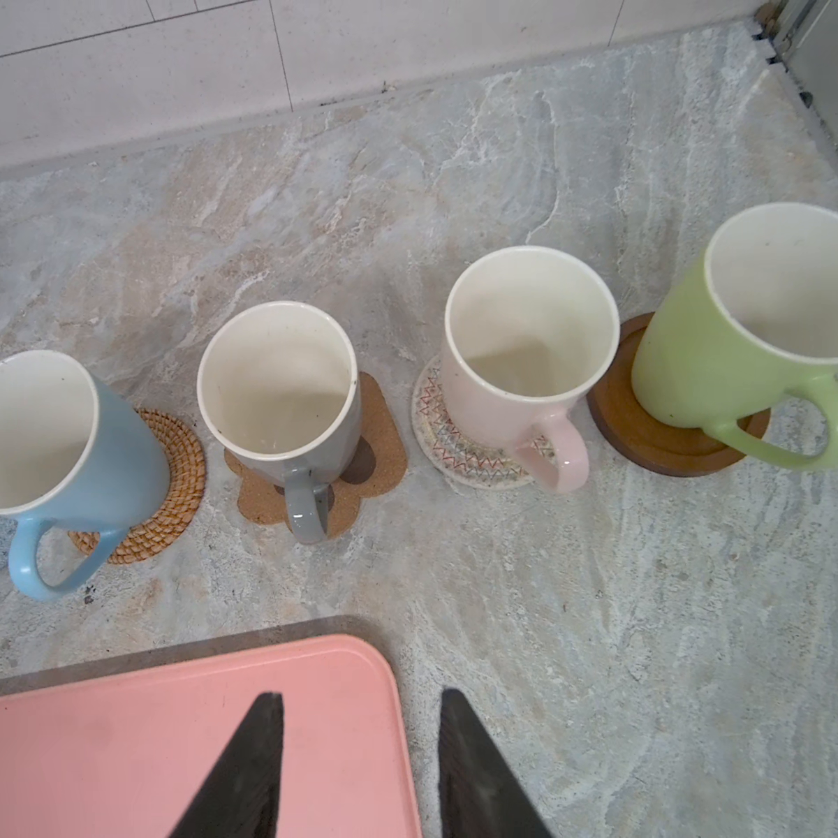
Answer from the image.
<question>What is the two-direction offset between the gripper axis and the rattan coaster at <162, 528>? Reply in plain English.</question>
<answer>The sideways and vertical offset from the gripper's axis to the rattan coaster at <162, 528> is 0.135 m left and 0.107 m down.</answer>
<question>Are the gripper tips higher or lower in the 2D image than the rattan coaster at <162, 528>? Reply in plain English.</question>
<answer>In the 2D image, the gripper tips appear lower than the rattan coaster at <162, 528>.</answer>
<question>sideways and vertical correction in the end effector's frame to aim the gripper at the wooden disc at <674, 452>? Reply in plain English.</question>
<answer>To line the gripper up with the wooden disc at <674, 452> in its own frame, it should move 0.204 m right and 0.050 m down.</answer>
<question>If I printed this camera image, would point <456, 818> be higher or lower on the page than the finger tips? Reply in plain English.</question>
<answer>Point <456, 818> is lower in the camera image.</answer>
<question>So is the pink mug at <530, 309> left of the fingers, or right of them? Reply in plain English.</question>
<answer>With respect to the fingers, the pink mug at <530, 309> is located on the right.</answer>
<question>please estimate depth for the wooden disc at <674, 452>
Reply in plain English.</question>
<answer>From the viewpoint of this photo, the wooden disc at <674, 452> is 0.301 m away.</answer>
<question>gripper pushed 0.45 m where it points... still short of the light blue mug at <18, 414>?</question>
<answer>No</answer>
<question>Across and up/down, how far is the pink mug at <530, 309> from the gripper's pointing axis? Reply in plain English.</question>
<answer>In the gripper's own frame, pointing the fingers straight at the pink mug at <530, 309> calls for a shift of 0.097 m right and 0.033 m up.</answer>
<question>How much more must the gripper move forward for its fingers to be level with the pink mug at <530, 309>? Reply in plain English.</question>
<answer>The axial distance from the jaws to the pink mug at <530, 309> is 0.207 m.</answer>
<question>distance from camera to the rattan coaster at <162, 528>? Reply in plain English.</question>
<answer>The camera sees the rattan coaster at <162, 528> at a depth of 0.327 m.</answer>
